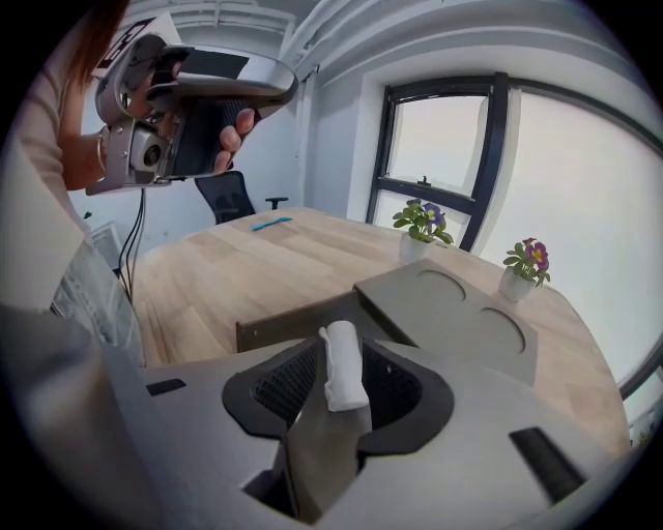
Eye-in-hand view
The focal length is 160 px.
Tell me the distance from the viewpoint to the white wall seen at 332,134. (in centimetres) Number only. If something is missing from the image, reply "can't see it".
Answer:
120.9
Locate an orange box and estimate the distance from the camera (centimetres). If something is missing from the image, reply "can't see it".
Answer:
can't see it
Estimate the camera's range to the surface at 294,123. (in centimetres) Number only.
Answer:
141.6
